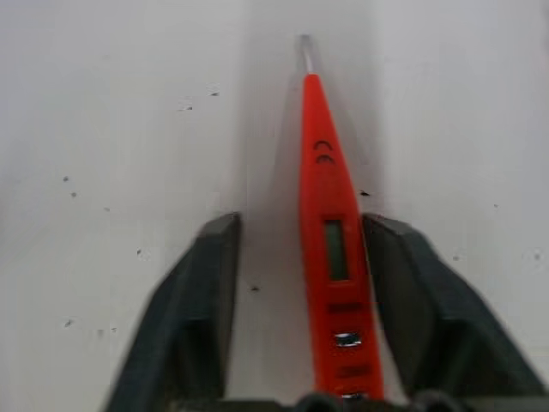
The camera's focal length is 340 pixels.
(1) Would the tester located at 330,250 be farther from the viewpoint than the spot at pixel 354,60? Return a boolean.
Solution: false
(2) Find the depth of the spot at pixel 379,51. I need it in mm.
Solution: The depth of the spot at pixel 379,51 is 119 mm.
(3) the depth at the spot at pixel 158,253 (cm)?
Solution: The distance between the lens and the spot at pixel 158,253 is 9.8 cm.
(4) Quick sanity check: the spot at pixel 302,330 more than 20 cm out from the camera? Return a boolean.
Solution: false
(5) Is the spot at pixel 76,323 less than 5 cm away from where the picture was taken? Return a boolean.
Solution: false
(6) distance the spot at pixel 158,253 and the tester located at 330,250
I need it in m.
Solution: Going straight from the spot at pixel 158,253 to the tester located at 330,250 covers 0.049 m.
